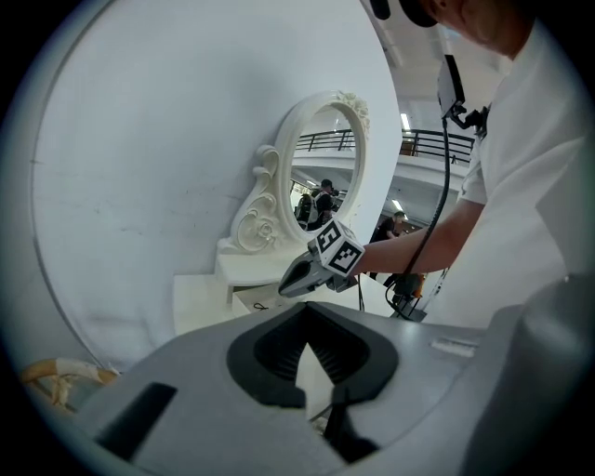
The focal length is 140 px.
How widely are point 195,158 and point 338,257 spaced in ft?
1.397

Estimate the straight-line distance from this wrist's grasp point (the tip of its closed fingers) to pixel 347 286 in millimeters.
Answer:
203

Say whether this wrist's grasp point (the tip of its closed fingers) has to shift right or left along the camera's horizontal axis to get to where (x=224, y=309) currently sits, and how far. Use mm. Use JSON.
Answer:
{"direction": "left", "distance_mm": 212}

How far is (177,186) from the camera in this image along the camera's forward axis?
11.42 inches

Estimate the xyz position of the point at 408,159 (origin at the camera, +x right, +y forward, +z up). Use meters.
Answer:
(2.374, 2.382, 1.700)

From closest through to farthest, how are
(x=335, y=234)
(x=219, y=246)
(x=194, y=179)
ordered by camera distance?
(x=335, y=234)
(x=194, y=179)
(x=219, y=246)

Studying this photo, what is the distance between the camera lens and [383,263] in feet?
0.875

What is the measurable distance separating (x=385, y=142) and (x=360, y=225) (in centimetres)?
64.7

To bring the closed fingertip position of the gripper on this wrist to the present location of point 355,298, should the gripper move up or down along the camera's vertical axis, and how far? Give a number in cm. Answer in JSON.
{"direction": "down", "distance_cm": 23.2}

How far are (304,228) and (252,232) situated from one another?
0.865 ft

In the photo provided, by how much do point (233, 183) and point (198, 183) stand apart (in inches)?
3.99

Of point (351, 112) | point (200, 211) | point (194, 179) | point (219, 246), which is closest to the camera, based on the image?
point (194, 179)

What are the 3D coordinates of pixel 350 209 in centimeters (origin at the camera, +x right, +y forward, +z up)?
(28.6, 75.2, 15.4)

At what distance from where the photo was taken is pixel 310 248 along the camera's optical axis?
0.291 m

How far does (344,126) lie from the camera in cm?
55.6

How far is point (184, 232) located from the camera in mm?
343

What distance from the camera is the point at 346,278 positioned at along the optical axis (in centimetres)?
26.5

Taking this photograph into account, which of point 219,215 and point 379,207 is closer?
point 219,215

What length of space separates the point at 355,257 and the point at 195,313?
1.281 feet

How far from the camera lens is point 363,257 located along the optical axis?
0.913 feet

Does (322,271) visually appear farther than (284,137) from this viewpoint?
No

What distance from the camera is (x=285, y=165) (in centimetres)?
39.7

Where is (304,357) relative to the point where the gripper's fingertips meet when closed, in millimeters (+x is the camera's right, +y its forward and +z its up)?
(3, 158, -228)

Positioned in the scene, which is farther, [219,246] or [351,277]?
[219,246]

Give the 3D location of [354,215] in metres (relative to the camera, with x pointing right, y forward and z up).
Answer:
(0.330, 0.809, 0.132)

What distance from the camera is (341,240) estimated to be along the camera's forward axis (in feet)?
0.743

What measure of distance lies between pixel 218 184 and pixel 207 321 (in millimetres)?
365
